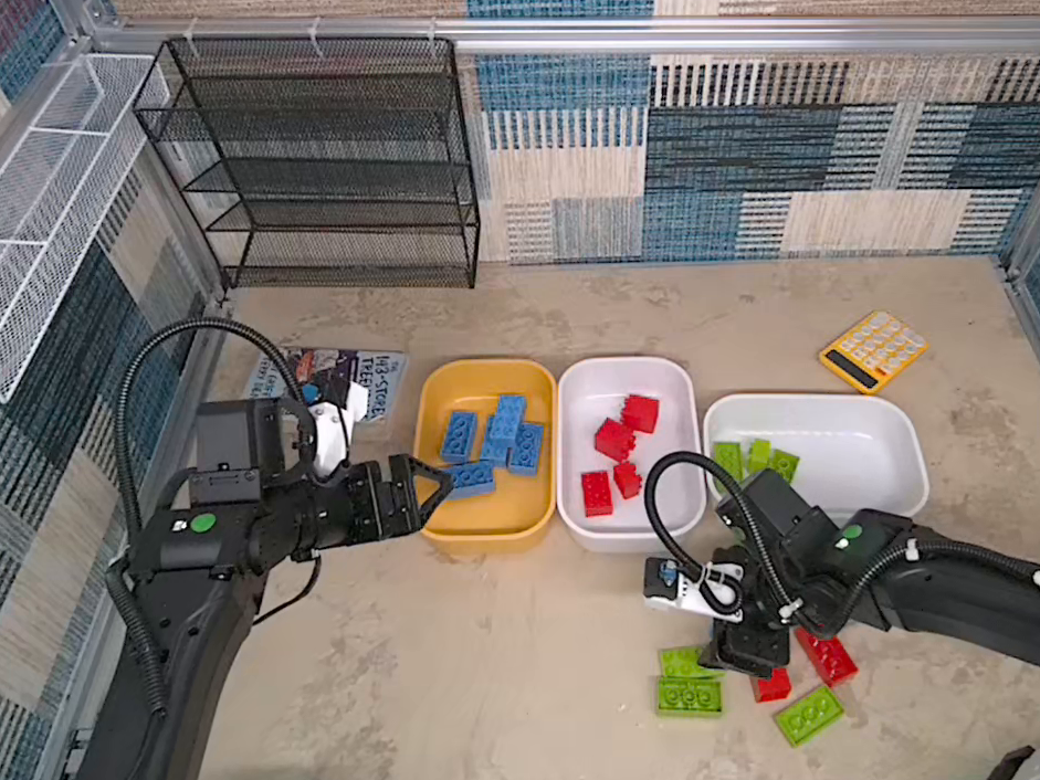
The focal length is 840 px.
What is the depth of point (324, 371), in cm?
108.4
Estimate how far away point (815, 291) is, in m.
1.23
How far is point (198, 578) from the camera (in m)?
0.52
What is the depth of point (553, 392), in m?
1.01
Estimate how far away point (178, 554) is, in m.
0.53
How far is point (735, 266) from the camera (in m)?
1.28
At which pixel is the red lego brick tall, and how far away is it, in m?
(640, 413), 1.039 m
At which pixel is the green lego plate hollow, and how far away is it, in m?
(675, 698), 0.831 m
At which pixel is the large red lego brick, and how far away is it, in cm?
(617, 441), 101.7 cm
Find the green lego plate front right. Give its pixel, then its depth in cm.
(812, 714), 82.9 cm
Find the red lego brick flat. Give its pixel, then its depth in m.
(601, 489), 0.975 m
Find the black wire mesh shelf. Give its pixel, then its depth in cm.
(306, 162), 112.0 cm
